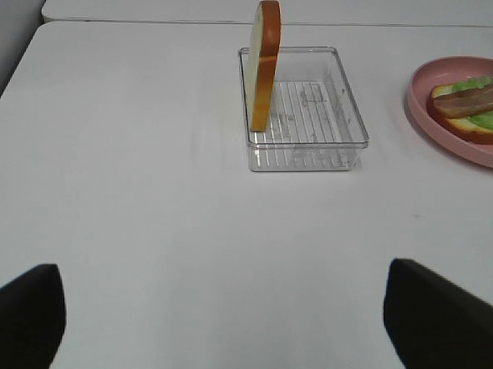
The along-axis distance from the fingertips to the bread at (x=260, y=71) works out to 37.1 centimetres.
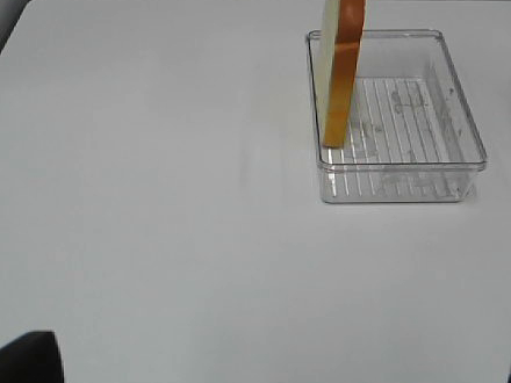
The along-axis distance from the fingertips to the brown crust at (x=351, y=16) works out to 36.3 centimetres.
